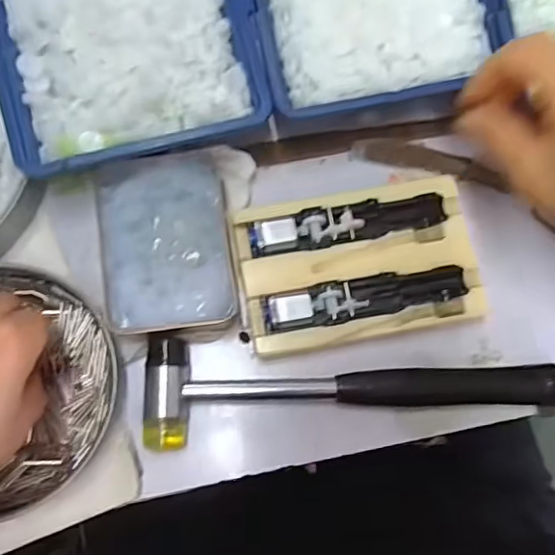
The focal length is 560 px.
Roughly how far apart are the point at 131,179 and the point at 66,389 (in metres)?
0.128

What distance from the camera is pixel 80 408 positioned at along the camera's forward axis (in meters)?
0.312

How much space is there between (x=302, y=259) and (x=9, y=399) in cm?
16.9

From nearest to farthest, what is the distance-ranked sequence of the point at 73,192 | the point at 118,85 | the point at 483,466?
the point at 118,85 < the point at 73,192 < the point at 483,466

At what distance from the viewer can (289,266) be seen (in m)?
0.325

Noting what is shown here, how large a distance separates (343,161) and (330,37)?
0.250ft

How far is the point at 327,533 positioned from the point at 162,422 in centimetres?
18.7

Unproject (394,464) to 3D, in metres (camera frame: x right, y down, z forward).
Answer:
(0.091, 0.145, 0.431)

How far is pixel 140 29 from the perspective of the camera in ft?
0.982

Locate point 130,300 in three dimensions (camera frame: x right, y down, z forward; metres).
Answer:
(-0.085, 0.013, 0.320)

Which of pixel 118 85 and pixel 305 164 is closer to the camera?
pixel 118 85

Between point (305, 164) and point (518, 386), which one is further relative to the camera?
point (305, 164)

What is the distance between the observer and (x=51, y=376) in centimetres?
31.7

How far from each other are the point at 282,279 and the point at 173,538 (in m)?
0.191

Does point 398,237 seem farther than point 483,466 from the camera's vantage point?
No

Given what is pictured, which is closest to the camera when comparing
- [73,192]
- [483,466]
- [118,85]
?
[118,85]

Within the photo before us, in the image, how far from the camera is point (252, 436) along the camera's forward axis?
320 millimetres

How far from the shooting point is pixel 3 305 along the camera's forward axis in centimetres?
27.3

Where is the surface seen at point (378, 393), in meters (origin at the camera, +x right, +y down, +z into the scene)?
(0.058, 0.067, 0.321)

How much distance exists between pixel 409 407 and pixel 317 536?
15.2 cm

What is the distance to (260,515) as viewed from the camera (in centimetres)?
40.6

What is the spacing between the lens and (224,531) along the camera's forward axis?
0.389 meters

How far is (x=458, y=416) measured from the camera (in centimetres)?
32.8
